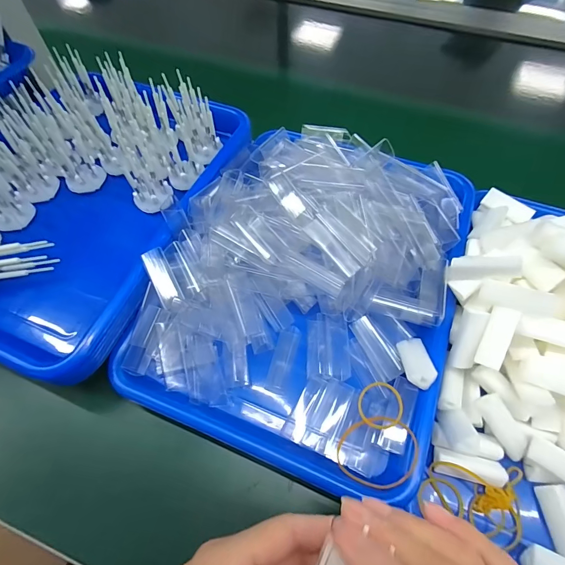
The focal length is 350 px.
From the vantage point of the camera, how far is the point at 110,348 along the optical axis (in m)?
0.281

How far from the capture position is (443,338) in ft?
0.932

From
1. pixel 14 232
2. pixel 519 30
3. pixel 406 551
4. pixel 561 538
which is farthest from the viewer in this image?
pixel 519 30

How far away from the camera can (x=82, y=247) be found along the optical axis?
0.347 meters

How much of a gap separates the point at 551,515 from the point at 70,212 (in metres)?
0.483

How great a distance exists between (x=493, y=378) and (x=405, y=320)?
0.080m

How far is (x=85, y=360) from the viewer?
26.5 cm

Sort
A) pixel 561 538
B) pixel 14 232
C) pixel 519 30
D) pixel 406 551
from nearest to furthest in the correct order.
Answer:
1. pixel 406 551
2. pixel 561 538
3. pixel 14 232
4. pixel 519 30

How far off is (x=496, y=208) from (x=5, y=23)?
566 mm

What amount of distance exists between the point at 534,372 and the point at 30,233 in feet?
1.500

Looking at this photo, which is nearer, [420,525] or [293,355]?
[420,525]

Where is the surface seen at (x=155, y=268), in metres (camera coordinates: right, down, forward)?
(-0.106, -0.012, 0.292)

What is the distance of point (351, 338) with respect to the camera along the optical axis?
0.965 ft

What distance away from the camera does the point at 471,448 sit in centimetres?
23.7

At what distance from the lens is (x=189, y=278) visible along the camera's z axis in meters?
0.297

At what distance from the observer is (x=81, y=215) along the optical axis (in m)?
0.364

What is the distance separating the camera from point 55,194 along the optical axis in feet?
1.201

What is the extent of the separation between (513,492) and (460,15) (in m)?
1.544

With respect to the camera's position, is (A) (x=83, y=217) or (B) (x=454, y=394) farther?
(A) (x=83, y=217)

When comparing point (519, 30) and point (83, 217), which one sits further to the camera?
point (519, 30)

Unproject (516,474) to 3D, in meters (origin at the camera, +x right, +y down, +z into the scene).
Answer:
(0.170, 0.140, 0.255)

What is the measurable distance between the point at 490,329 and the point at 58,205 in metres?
0.417

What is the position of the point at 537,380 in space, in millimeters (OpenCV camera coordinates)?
(182, 70, 250)
